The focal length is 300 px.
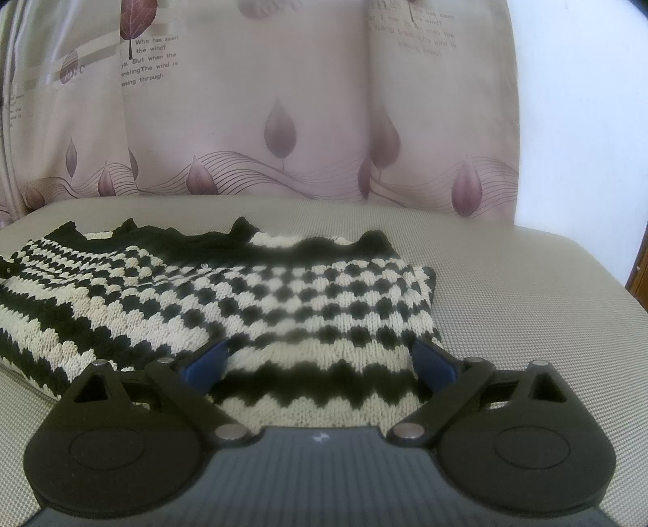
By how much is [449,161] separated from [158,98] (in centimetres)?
47.9

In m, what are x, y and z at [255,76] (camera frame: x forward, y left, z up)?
(0.383, 0.106, 0.297)

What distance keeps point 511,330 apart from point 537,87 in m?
0.393

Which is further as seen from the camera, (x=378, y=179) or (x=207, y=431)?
(x=378, y=179)

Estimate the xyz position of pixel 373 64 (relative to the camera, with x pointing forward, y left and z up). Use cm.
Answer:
(33.4, -6.5, 27.9)

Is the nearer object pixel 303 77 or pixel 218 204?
pixel 303 77

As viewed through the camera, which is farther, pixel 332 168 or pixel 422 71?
pixel 332 168

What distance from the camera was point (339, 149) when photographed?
43.7cm

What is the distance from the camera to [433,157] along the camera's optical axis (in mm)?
404

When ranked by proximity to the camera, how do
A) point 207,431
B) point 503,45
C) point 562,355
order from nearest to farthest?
point 207,431 < point 562,355 < point 503,45

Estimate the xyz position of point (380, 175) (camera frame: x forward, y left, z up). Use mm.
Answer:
(430, -82, 144)

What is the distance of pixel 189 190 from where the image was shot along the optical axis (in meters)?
0.483

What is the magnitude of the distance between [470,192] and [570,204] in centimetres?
21.5

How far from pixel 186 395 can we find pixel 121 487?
3.4cm

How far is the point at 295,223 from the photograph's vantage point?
1.269 feet

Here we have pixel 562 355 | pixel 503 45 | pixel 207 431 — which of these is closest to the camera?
pixel 207 431

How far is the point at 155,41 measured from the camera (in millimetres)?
321

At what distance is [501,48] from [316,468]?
1.644ft

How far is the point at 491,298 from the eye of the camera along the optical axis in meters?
0.251

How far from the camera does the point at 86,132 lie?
0.448 metres

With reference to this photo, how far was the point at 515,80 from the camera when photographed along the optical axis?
315mm

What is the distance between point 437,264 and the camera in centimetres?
31.0

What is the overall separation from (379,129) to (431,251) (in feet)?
0.618
